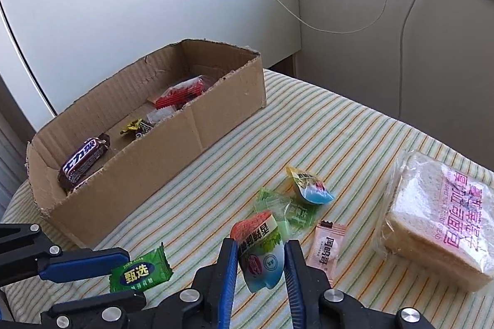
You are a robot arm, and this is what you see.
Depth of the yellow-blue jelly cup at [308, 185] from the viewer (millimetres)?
180 mm
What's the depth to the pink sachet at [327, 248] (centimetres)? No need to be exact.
17 cm
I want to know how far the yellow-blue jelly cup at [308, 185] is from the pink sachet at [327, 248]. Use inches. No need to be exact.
2 in
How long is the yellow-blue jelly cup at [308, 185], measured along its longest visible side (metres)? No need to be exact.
0.04 m
